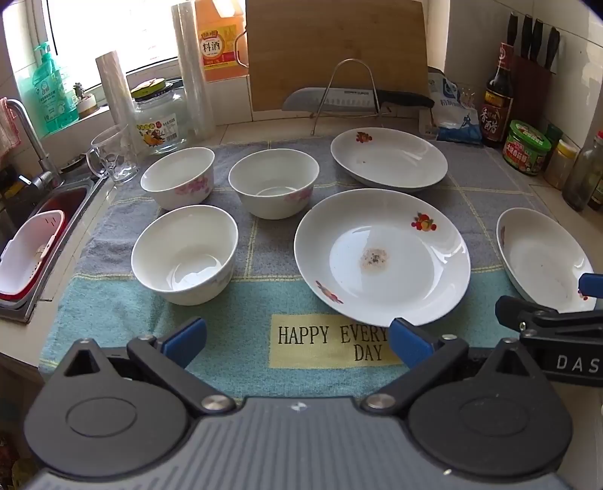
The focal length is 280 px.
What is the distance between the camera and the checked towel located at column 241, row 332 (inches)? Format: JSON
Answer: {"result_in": 9.8}
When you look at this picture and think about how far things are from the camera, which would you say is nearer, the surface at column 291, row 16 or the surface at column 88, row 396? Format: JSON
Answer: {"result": "surface at column 88, row 396"}
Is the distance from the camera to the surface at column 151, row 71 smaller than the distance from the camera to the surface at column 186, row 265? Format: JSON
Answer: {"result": false}
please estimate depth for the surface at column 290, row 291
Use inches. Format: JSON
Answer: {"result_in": 10.9}
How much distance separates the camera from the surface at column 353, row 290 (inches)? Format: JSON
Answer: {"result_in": 10.5}
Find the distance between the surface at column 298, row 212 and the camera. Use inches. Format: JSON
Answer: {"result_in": 13.2}
